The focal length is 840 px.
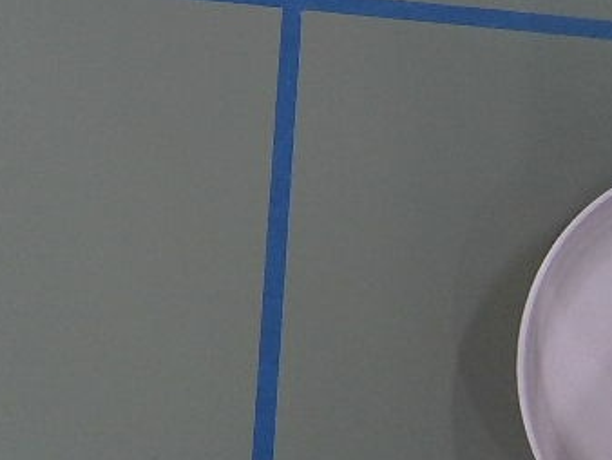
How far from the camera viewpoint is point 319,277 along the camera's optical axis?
415mm

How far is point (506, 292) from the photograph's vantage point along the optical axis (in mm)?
426

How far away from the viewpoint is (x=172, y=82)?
410 mm

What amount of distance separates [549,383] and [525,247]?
67mm

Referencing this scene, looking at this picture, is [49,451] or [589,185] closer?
[49,451]

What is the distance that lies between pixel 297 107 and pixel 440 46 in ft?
0.265

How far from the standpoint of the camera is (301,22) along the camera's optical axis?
42.0 centimetres

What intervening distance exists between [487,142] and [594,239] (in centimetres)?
7.1

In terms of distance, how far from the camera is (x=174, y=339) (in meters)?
0.405

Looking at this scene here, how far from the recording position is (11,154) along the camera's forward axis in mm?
399

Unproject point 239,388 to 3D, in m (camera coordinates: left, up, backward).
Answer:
(0.032, -0.076, -0.408)

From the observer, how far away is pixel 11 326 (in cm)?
39.6

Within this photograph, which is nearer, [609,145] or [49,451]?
[49,451]

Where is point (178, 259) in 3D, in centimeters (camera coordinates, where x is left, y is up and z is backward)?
(6.2, -1.4, -40.7)

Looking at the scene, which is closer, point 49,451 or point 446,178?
point 49,451

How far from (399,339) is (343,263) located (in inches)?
1.82

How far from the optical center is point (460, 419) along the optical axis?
0.421 meters

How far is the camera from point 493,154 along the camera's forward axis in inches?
16.88

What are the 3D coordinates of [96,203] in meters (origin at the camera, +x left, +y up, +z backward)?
(0.101, 0.013, -0.403)

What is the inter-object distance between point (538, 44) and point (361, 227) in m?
0.134

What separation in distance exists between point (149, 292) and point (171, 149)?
70 mm
